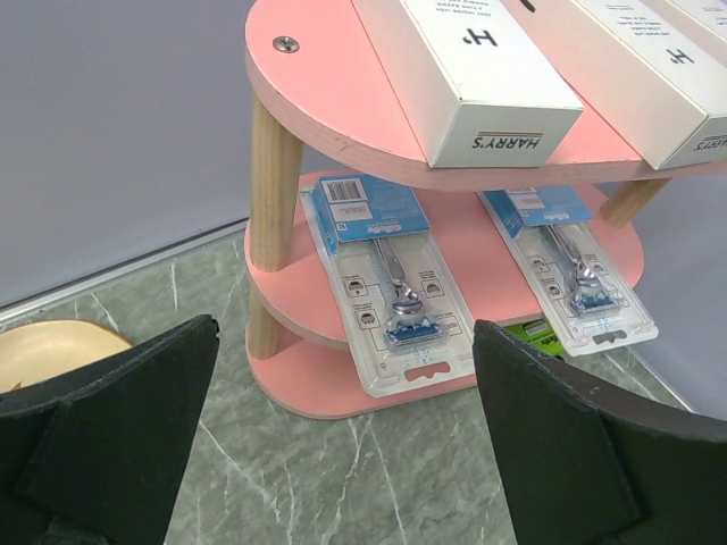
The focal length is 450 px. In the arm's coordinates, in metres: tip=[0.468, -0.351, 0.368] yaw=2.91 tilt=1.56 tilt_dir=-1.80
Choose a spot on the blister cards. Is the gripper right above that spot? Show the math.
Blister cards: pixel (392, 285)
Going straight down, the gripper lands at: (276, 521)
Offset right in the image ≈ 0.055 m
Offset up in the image ≈ 0.125 m
Image right, in the arm's axes = (cos(yaw), sin(yaw)) = (cos(2.91), sin(2.91)) = (-0.973, 0.230)
Image up, in the arm's axes = (-sin(yaw), cos(yaw)) = (-0.230, -0.973)
Move = offset right × image right + offset up × image up = 0.055 × (-0.973, 0.230) + 0.125 × (-0.230, -0.973) = (-0.082, -0.109) m
Goal = tip + move = (0.468, -0.351) + (-0.082, -0.109) = (0.386, -0.460) m
Distance to move = √((-0.082)² + (-0.109)²) = 0.136 m
Lined up (within 0.02 m)? 0.136 ≥ 0.02, so no
